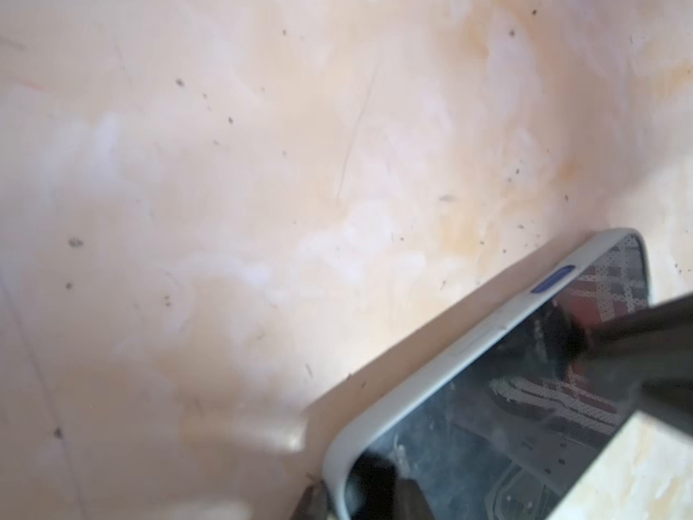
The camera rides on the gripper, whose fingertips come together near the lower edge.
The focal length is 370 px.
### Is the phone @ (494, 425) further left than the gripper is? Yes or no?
No

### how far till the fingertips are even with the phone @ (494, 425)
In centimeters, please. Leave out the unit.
2.0

